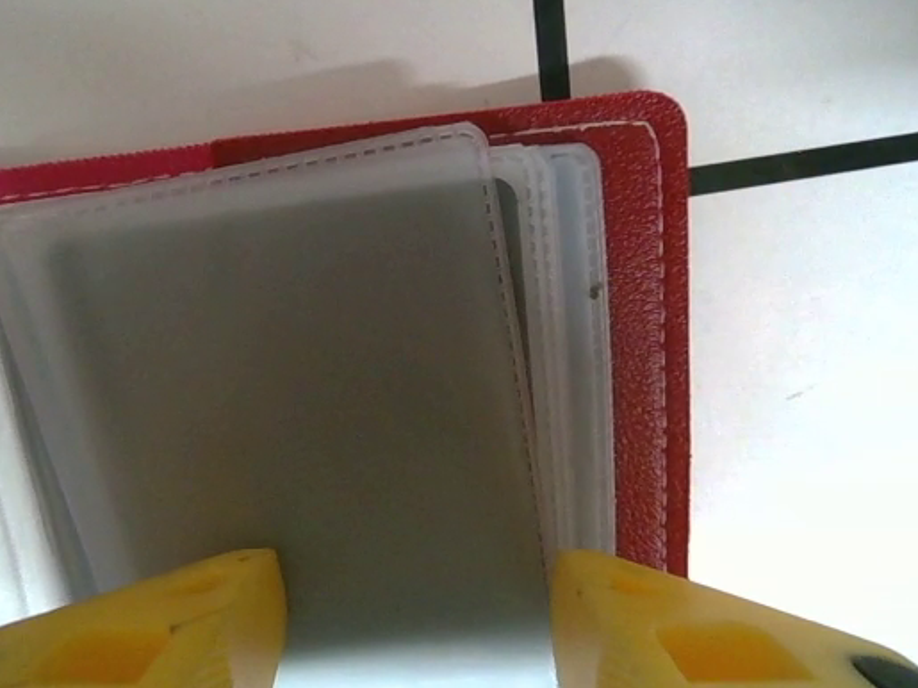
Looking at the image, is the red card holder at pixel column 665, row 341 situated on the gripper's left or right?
Right, that's it.
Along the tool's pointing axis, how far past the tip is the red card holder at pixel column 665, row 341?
It's 1.4 cm.
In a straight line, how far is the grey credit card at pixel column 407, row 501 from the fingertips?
Approximately 1.1 cm.
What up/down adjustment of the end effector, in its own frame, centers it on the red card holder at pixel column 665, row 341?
You'd move 2.9 cm up.
